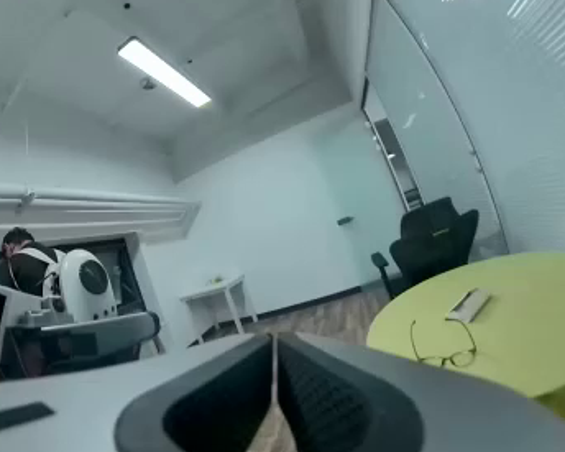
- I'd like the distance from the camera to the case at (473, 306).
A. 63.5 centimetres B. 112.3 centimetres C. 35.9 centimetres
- A.
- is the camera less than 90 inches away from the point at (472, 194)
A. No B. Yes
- B.
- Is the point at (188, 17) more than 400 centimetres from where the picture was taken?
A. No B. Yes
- A.
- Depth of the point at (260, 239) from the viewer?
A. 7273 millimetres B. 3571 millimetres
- B.
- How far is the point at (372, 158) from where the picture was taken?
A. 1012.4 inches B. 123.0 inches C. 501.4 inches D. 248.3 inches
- B.
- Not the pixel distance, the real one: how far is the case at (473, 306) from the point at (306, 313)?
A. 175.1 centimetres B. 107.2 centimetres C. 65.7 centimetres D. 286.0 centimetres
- D.
